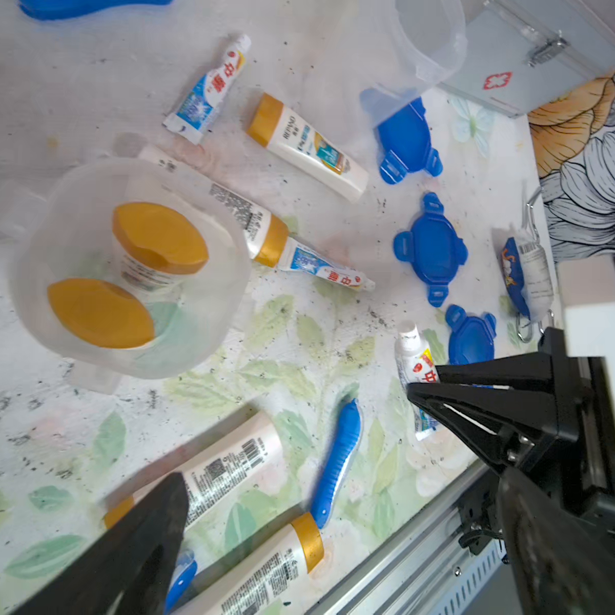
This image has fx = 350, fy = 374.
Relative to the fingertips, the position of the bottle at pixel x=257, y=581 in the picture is lower.
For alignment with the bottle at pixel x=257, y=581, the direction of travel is left.
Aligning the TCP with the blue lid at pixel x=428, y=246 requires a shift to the right.
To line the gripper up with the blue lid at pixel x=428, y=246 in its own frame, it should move 96 mm right and 46 mm down.
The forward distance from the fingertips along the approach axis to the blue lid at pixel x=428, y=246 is 329 mm.
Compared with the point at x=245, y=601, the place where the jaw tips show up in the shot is higher.
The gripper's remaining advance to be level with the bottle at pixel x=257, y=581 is 76 mm.
